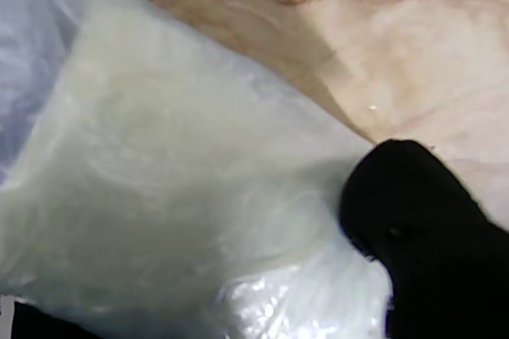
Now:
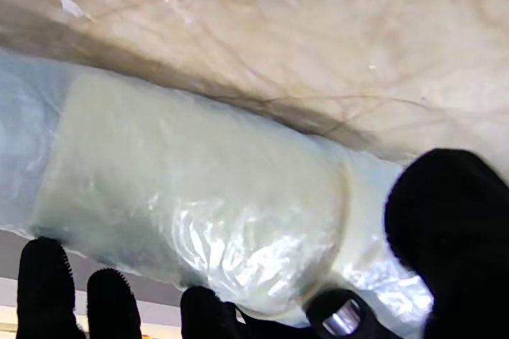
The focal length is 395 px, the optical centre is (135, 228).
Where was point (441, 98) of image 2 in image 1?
[454, 146]
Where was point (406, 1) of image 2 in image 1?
[415, 21]
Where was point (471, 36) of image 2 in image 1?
[494, 67]
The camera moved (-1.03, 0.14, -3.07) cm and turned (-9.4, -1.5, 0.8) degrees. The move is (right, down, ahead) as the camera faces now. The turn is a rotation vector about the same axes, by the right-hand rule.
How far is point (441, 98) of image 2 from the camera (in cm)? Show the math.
Same point in image 1: (454, 146)
Lens distortion: small
With the camera's turn undone = (454, 146) rotated by (9.4, 1.5, -0.8) degrees = (487, 68)
Disparity in x = 487 - 441 = 46 px
Pixels from centre = 487 - 135 = 352 px
Depth = (focal length × move right - pixels from centre × move ahead) / disparity = (395 × (-1.03) - 352 × (-3.07)) / 46 = (-406.85 - (-1080.64)) / 46 = 673.79 / 46 = 14.6 cm
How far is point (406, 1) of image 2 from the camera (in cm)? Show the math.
Same point in image 1: (415, 21)
Lens distortion: small
With the camera's turn undone = (415, 21) rotated by (9.4, 1.5, -0.8) degrees = (460, -81)
Disparity in y = -81 - 1 = -82 px
Pixels from centre = -81 - 228 = -309 px
Depth = (focal length × move down - pixels from centre × move ahead) / disparity = (395 × 0.14 - (-309) × (-3.07)) / (-82) = (55.3 - 948.63) / (-82) = -893.33 / (-82) = 10.9 cm
